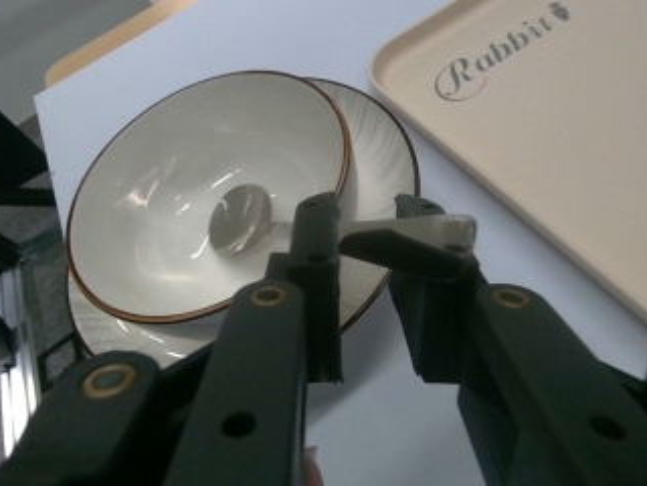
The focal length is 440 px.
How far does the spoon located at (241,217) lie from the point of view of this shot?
roughly 20.7 centimetres

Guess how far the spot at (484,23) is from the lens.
roughly 27.9 centimetres

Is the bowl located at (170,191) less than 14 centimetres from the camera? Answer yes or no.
no

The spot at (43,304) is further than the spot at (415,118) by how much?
roughly 100.4 centimetres

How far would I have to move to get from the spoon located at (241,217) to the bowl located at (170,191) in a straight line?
roughly 3.8 centimetres

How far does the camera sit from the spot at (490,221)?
roughly 20.5 centimetres

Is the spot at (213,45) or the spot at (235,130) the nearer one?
the spot at (235,130)

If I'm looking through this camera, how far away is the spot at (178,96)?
roughly 20.0 centimetres

